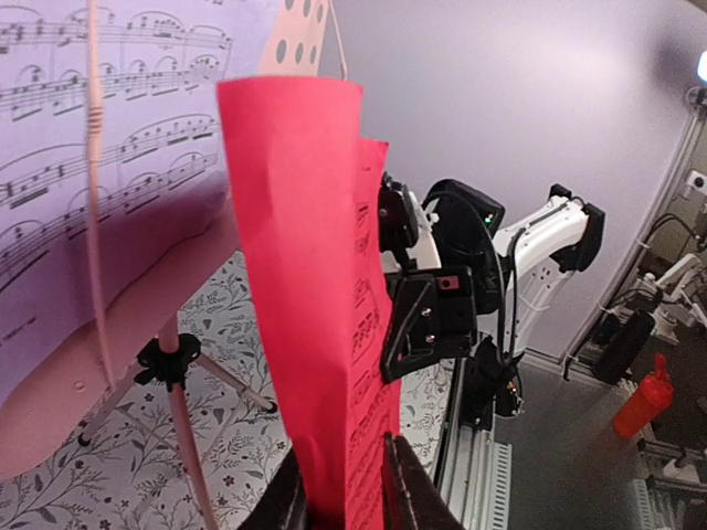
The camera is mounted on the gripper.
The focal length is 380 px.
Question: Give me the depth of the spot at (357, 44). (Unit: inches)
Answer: It's 28.1 inches away.

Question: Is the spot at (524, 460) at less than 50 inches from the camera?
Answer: yes

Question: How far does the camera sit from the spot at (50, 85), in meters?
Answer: The depth is 0.081 meters.

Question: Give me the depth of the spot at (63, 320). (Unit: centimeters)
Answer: Around 11.0 centimeters.

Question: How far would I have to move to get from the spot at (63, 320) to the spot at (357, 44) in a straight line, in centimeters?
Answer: Around 78.1 centimeters.

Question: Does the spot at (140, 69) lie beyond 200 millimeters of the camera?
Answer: no

